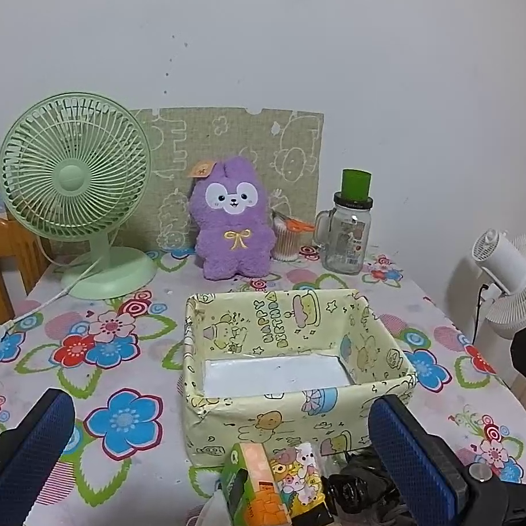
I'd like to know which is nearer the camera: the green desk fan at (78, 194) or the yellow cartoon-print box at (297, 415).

The yellow cartoon-print box is in front.

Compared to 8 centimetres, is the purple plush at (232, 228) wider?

Yes

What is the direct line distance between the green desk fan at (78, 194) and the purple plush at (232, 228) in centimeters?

Straight line: 25.8 centimetres.

